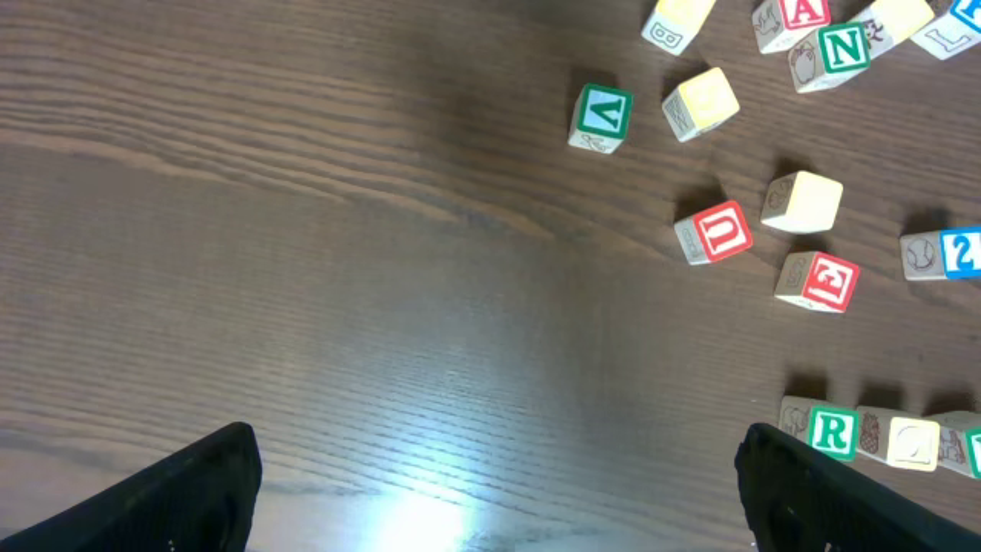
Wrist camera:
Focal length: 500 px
1. How much farther forward along the tool axis is the yellow block seen at (x=707, y=92) than the fingertips? A rough figure will do.
around 25 centimeters
2. Which way to the yellow block seen at (x=707, y=92) from the tool tip, left or right?
right
